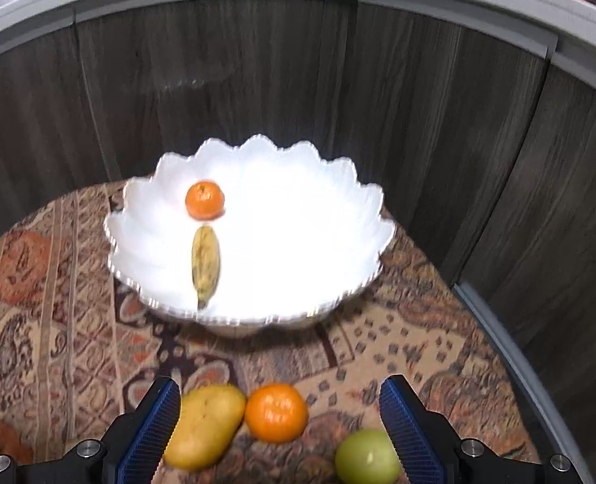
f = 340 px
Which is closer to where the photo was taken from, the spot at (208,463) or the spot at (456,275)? spot at (208,463)
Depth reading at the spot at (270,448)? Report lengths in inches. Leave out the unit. 8.4
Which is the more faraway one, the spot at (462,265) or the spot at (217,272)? spot at (462,265)
